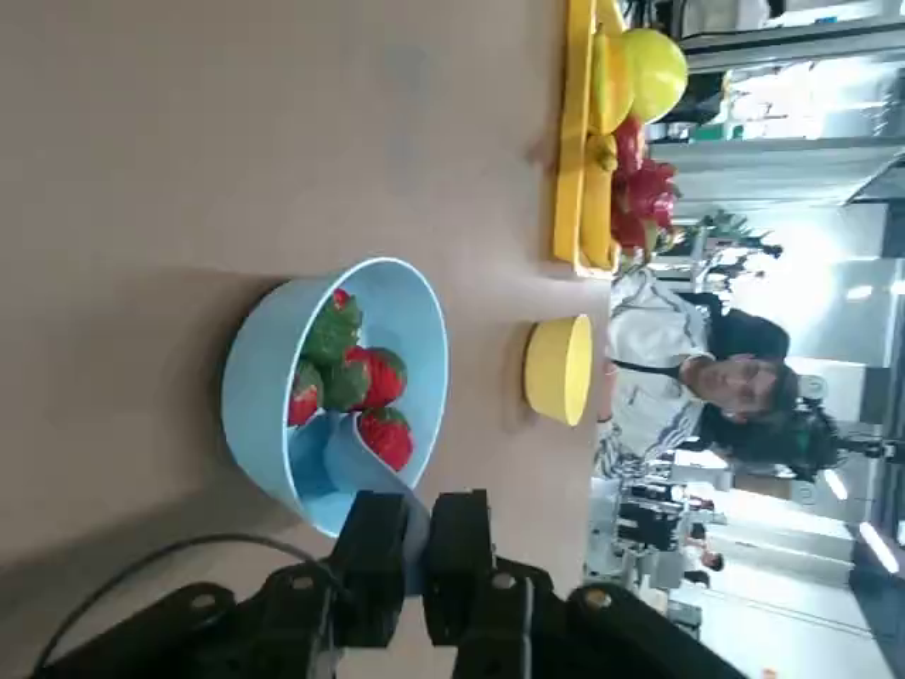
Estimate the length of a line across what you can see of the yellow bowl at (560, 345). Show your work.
Physical size ≈ 10.0 cm
Edges: (558, 320), (558, 419)
Size in pixels = 419 - 320 = 99 px
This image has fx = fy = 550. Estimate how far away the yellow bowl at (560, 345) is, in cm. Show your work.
Distance = focal length * physical size / size in pixels = 550 * 10.0 / 99 = 55.6 cm
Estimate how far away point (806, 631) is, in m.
5.330
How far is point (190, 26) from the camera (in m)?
0.190
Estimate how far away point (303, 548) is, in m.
0.272
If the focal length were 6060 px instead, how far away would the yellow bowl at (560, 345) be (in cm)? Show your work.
Distance = focal length * physical size / size in pixels = 6060 * 10.0 / 99 = 612.1 cm
